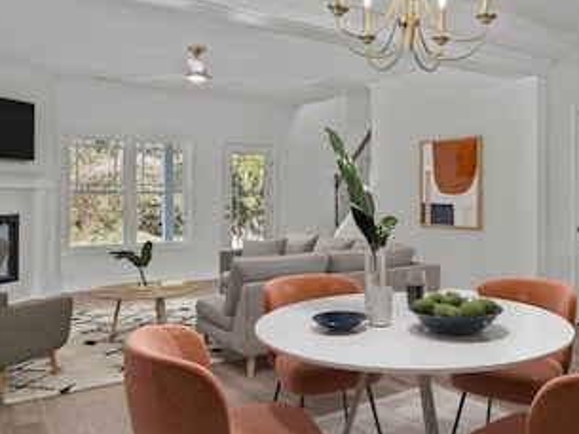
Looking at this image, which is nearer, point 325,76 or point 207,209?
point 325,76

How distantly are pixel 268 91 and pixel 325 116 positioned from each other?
109cm

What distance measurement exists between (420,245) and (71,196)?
450cm

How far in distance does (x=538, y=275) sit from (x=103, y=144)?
5798mm

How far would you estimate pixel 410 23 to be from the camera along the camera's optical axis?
2.18 metres

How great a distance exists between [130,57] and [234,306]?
11.4 feet

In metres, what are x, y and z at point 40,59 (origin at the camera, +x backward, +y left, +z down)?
(-6.63, 2.61, -1.72)

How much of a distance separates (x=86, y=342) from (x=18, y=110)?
3.09 meters

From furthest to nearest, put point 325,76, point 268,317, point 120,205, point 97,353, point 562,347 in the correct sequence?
1. point 120,205
2. point 325,76
3. point 97,353
4. point 268,317
5. point 562,347

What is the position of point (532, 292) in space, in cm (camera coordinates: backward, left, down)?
(-250, -115, 36)

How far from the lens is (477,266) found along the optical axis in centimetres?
538

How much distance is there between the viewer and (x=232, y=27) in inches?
194

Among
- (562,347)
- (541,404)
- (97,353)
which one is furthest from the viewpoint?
(97,353)

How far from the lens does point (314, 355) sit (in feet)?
5.31

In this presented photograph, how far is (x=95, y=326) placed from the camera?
5.67 m

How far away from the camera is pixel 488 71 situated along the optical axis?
457 cm

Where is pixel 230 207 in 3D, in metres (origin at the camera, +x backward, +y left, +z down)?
(-8.65, 0.81, -0.15)

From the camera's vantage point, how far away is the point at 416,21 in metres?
2.18

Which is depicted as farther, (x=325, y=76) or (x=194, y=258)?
(x=194, y=258)

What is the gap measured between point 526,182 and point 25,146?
549 centimetres

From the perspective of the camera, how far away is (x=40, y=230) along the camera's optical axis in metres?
7.31

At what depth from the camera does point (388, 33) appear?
4.39 metres

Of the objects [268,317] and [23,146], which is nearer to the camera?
[268,317]
